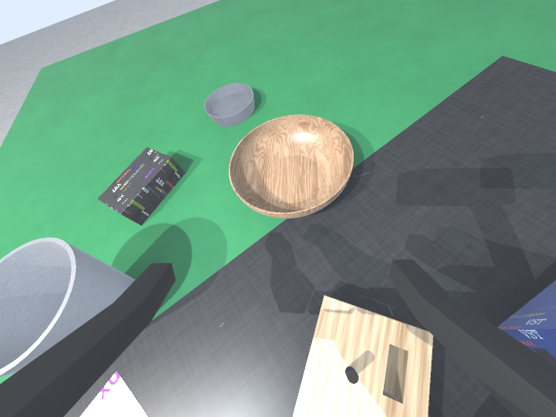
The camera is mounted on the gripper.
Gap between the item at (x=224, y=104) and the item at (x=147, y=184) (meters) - 0.078 m
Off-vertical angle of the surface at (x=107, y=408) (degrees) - 90 deg
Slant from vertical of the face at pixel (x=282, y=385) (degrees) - 90 deg
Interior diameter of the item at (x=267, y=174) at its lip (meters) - 0.112 m
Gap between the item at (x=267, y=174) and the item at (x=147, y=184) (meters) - 0.075 m
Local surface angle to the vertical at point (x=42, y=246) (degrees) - 10 deg
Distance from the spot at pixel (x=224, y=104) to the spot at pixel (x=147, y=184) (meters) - 0.156 m
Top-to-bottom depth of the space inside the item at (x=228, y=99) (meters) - 0.013 m
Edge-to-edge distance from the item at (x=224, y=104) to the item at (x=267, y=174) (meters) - 0.062 m
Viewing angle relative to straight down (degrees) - 31 deg
